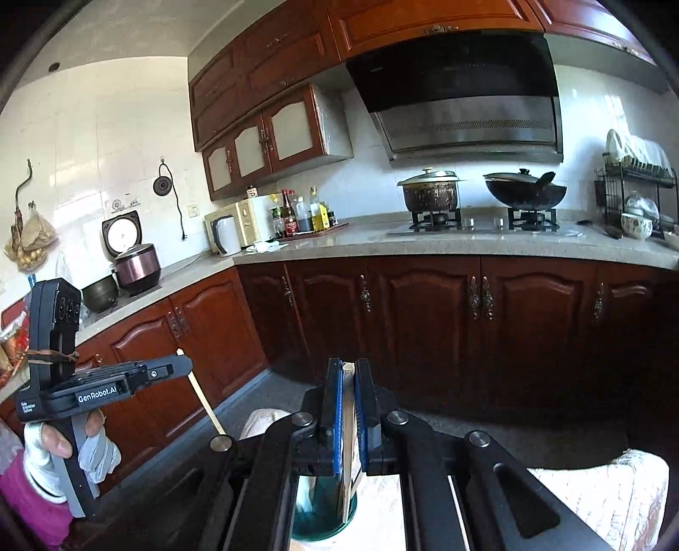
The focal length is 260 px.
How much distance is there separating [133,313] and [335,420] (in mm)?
1217

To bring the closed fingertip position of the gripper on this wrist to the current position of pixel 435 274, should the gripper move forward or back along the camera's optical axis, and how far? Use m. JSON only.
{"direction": "forward", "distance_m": 0.679}

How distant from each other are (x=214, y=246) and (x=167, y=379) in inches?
64.62

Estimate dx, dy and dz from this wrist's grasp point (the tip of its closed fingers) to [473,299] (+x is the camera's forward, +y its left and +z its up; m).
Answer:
(0.640, -0.421, 0.043)

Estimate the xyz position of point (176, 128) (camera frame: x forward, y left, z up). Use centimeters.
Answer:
(130.3, 120.6, 125.8)

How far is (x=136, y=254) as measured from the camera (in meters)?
0.93

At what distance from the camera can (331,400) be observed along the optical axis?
8.8 cm

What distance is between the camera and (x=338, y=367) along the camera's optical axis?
113mm

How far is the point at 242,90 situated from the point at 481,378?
1913 mm

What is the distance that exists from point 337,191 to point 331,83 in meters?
0.66

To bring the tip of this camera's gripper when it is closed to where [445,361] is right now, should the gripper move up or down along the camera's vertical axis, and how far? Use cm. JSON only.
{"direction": "down", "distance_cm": 18.9}

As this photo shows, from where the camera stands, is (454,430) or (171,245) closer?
(454,430)

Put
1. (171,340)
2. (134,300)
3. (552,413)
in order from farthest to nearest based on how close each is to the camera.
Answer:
1. (171,340)
2. (134,300)
3. (552,413)

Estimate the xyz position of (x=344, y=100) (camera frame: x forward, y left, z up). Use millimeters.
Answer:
(1186, -12, 1164)

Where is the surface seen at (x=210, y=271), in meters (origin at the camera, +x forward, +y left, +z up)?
(1.212, 0.673, 0.151)

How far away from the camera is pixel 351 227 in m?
1.30

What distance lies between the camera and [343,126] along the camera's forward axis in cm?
121.8

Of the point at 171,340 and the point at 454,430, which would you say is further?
the point at 171,340

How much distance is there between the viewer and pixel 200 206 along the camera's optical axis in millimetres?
1609

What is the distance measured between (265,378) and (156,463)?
892 millimetres

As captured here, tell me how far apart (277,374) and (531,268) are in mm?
1480

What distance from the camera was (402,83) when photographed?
824 millimetres

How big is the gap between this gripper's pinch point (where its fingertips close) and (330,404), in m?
0.04

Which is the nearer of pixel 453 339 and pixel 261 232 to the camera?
pixel 453 339

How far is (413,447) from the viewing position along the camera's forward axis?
66mm

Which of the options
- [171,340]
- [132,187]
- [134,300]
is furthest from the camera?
[132,187]

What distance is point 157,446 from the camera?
93.3cm
